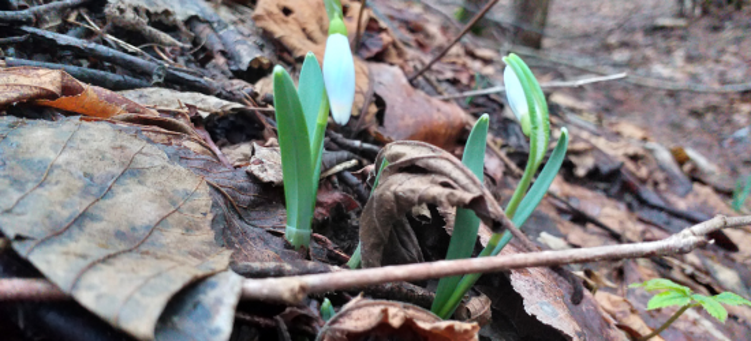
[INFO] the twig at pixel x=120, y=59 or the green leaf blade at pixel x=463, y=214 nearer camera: the green leaf blade
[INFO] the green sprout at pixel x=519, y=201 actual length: 88 mm
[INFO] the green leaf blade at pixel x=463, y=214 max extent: 75 mm
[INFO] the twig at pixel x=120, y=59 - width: 8 mm
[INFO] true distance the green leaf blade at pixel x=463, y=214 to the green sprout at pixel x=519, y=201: 20 mm
